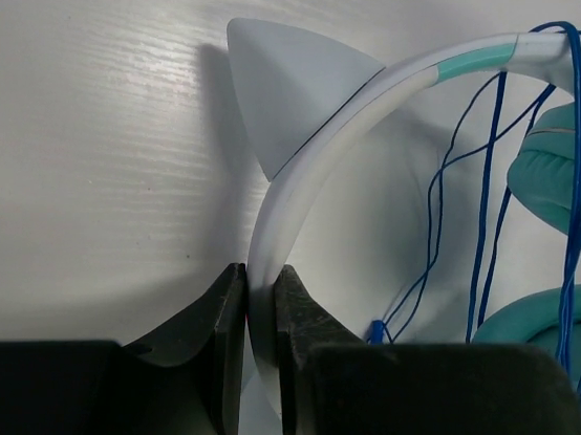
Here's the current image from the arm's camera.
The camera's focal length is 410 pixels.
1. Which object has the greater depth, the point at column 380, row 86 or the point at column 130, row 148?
The point at column 130, row 148.
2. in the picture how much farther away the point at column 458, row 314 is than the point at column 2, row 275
About 10.3 centimetres.
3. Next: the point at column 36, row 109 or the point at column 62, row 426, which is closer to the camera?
The point at column 62, row 426.
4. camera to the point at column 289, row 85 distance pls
About 11.0 centimetres.
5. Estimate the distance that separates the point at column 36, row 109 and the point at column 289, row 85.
About 7.6 centimetres.
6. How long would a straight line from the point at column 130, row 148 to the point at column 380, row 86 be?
About 8.1 centimetres.
